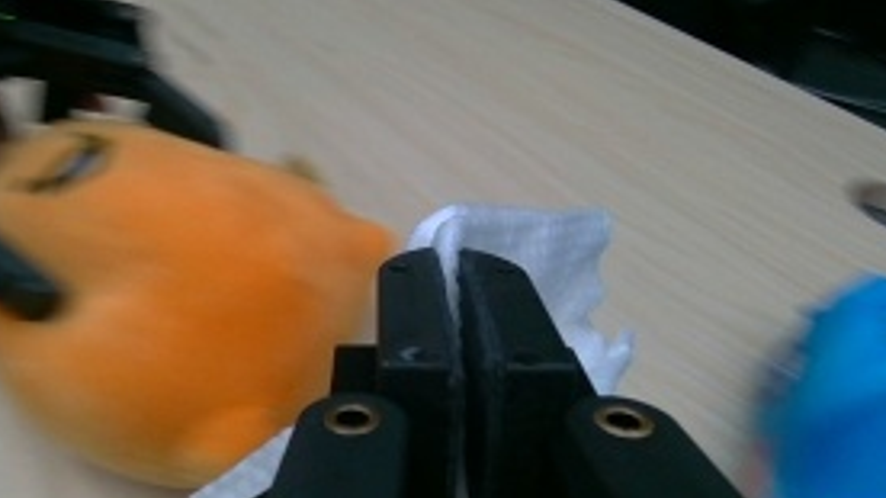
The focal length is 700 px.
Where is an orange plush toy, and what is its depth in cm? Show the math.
Location: (207, 261)
Edges: (79, 451), (214, 149)
Size in pixels = √((214 - 79)² + (451 - 149)²) = 331 px
Physical size ≈ 10.0 cm
Distance = focal length × physical size / size in pixels = 700 × 10.0 / 331 = 21.1 cm
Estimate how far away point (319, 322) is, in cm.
21.6
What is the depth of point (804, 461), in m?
0.204
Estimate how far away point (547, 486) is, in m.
0.074
